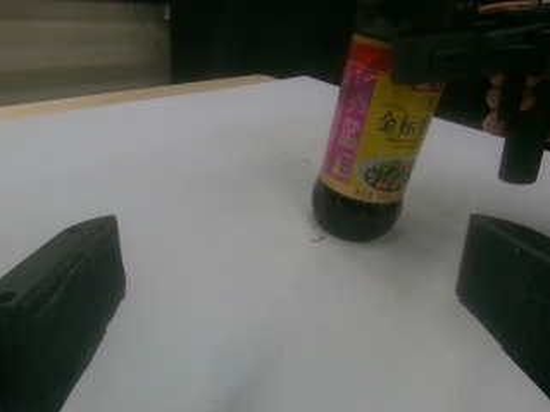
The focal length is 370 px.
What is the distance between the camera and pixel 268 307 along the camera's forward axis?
201 mm

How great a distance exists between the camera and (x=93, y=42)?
153.6 centimetres

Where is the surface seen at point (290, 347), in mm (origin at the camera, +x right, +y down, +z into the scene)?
(7, 69, 182)

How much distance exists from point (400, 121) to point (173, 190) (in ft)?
0.554

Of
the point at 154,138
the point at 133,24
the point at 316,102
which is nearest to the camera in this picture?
the point at 154,138

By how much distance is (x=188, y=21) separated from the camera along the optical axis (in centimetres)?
139.5

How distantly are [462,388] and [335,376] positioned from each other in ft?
0.205

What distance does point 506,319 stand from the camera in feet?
0.265

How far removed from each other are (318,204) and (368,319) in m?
0.093

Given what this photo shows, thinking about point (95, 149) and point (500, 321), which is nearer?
point (500, 321)

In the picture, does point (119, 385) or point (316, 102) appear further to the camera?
point (316, 102)

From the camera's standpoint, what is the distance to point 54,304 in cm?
6.2

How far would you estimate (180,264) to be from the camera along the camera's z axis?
21.7 cm

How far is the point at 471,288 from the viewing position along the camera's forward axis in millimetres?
90

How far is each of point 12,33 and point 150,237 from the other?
1485 mm

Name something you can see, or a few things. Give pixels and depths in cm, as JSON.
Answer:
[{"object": "bottle", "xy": [376, 147], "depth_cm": 23.8}]

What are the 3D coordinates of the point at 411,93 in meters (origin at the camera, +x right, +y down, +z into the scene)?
(0.078, -0.065, 0.221)

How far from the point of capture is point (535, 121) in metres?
0.245
